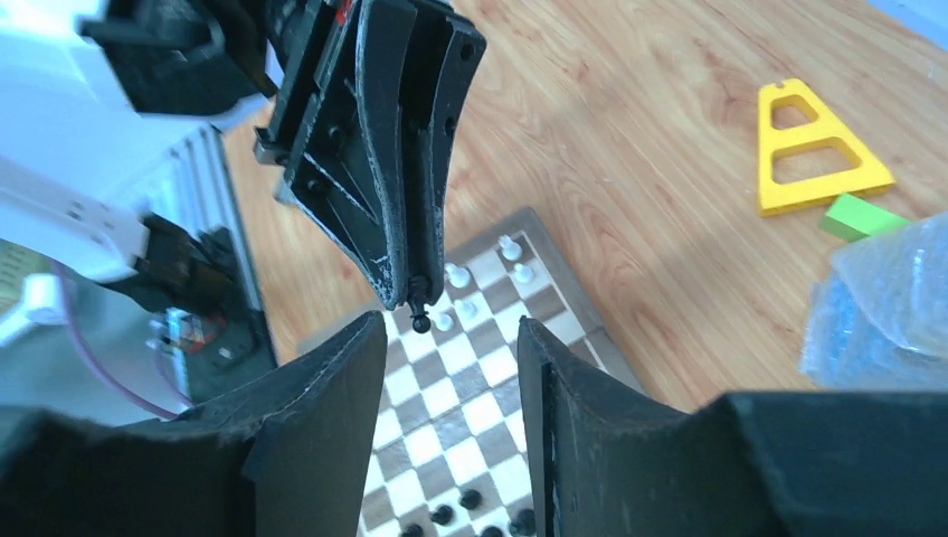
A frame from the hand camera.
Q: Robot, is the yellow arch block at pixel (824,133) under 100 cm from your finger tips?
A: yep
